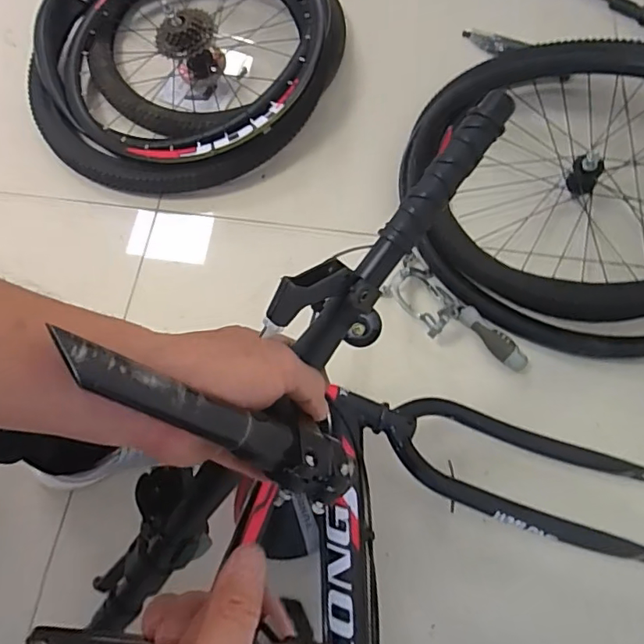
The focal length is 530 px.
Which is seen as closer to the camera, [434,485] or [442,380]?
[434,485]

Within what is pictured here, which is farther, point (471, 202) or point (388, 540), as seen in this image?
point (471, 202)

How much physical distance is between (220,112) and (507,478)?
0.732m

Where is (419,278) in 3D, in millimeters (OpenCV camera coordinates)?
(149, -68, 807)

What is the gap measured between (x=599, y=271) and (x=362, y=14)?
2.287 feet

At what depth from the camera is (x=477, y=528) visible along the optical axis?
712 mm

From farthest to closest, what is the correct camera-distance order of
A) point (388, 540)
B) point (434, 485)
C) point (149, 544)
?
point (388, 540), point (434, 485), point (149, 544)

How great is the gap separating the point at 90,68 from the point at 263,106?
1.180 ft

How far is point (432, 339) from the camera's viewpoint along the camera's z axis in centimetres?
78.4

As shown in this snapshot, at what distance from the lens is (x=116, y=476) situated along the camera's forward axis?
0.732 meters

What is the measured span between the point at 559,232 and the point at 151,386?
0.748 m

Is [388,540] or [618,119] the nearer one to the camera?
[388,540]

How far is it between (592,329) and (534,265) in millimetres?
127

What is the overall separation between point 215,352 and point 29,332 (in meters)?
0.091

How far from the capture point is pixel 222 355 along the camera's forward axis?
29.5 cm

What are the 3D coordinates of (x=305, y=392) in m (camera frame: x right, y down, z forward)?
(-0.010, 0.043, 0.335)

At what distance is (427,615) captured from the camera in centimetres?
67.7

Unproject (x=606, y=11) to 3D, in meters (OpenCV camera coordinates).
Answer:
(0.552, -0.604, 0.980)

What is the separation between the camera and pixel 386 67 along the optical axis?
1.014 metres

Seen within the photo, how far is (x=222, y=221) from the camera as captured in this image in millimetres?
857

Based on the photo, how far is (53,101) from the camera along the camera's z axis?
91.1 cm

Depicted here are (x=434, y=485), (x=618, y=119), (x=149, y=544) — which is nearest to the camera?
(x=149, y=544)

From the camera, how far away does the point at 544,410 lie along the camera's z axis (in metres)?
0.730
